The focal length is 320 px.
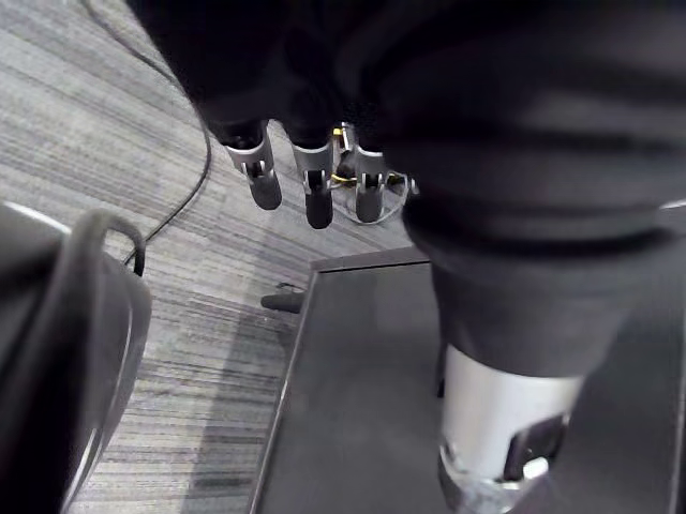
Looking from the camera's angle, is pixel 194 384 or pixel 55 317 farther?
pixel 194 384

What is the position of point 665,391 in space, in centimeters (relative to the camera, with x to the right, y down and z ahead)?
(12.5, 5.0, 12.7)

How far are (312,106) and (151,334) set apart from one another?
561mm

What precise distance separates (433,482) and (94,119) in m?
0.63

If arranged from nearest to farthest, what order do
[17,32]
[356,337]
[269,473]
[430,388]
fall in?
[430,388] < [356,337] < [269,473] < [17,32]

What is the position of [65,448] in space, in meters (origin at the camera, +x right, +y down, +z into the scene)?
(-0.102, 0.064, 0.113)

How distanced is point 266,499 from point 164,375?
0.29 metres

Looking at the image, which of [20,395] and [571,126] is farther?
[20,395]

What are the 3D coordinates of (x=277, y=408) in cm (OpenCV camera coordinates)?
(-8.9, 16.7, 38.1)

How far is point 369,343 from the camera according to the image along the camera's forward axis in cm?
28.2

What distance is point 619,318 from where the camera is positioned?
0.07 m

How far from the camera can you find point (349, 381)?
0.29m

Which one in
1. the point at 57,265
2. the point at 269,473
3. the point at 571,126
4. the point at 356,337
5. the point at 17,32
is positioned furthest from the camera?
the point at 17,32

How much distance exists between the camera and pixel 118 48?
495 millimetres

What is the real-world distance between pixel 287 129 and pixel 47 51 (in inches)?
23.84

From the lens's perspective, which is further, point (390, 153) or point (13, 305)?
point (13, 305)

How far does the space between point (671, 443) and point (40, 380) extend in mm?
236

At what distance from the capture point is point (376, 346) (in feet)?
0.90

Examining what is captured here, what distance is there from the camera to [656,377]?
0.13m

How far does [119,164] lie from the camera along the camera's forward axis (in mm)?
495

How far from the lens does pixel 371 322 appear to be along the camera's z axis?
288 millimetres

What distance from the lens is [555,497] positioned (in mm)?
144

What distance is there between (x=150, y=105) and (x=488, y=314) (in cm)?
63.6
